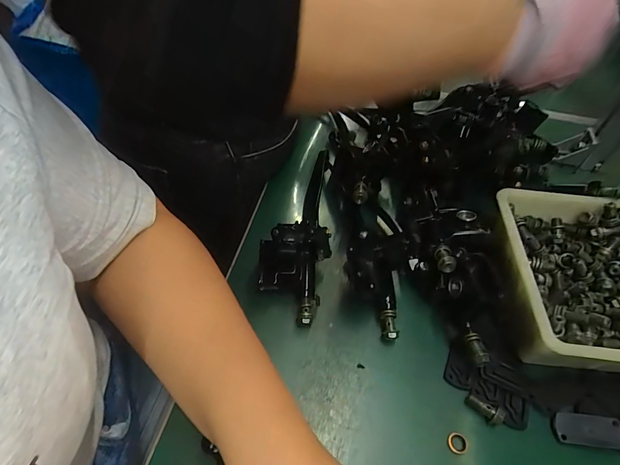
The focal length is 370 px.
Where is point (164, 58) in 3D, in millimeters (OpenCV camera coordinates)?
(-111, -132, 283)

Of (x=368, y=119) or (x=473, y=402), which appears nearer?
(x=473, y=402)

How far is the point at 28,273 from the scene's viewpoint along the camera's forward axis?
0.148 metres

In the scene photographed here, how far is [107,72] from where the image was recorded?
0.318m

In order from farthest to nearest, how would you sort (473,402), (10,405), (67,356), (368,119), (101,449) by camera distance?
(368,119) > (473,402) > (101,449) > (67,356) > (10,405)

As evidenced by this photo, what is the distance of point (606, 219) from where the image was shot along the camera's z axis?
0.367m

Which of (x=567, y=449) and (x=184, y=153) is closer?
(x=567, y=449)

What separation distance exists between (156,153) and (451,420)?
37.8 centimetres

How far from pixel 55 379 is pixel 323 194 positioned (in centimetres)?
34.8

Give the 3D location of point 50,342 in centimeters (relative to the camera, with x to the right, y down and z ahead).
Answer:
(-11.0, 4.7, 15.2)

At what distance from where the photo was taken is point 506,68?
24.1cm

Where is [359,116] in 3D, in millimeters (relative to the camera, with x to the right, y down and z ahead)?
(67, -155, 504)

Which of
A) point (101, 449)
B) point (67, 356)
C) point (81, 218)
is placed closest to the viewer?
point (67, 356)

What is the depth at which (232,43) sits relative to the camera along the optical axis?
0.232 m

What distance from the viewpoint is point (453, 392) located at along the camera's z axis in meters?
0.316

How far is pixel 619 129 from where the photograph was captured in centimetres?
45.7

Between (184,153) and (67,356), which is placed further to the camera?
(184,153)

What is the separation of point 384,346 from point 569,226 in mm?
231

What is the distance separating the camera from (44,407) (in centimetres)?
14.4

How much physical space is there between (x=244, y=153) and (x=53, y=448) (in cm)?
30.8

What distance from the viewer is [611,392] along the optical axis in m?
0.312

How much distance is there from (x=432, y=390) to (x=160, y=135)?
352 mm

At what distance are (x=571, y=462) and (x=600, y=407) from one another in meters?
0.052
